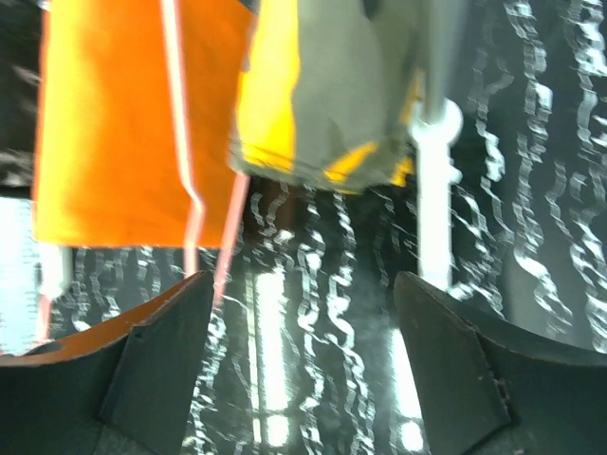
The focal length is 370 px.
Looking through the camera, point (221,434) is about 19 in away.
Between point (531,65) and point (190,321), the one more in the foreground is point (190,321).
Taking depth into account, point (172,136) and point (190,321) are 10 in apart.
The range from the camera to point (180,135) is 13 in.
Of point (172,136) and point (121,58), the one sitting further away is point (172,136).
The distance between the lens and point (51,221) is 10 in.
